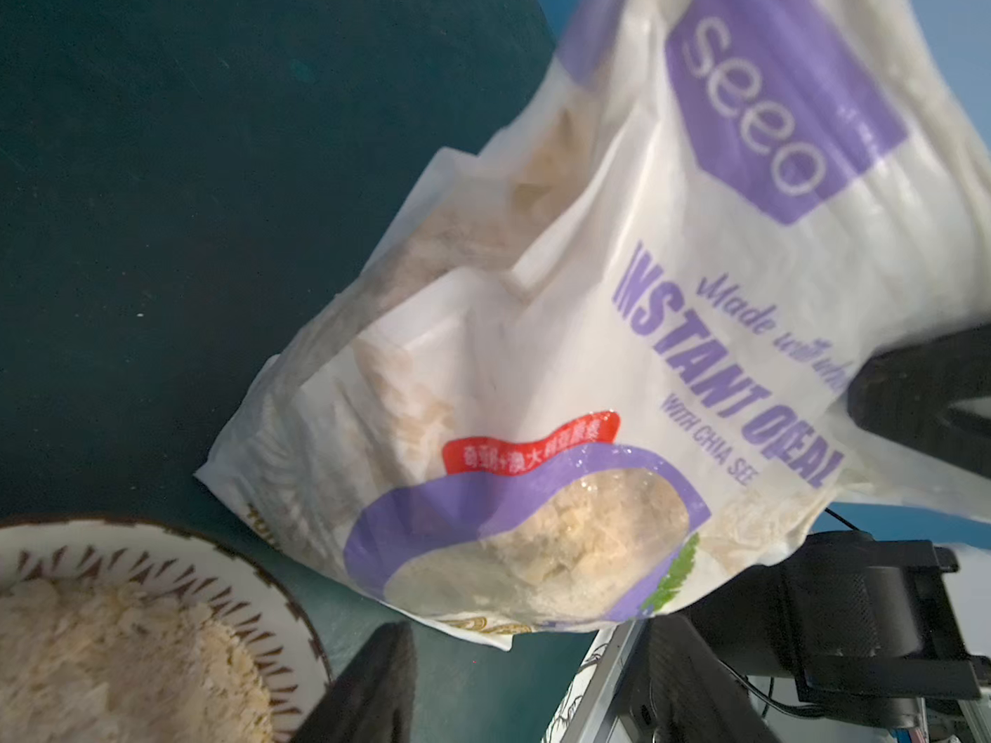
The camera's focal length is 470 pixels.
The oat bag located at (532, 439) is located 3.5 cm from the end effector's fingertips.
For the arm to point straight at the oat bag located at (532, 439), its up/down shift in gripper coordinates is 3.1 cm up.
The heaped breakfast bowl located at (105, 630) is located 9.6 cm from the end effector's fingertips.
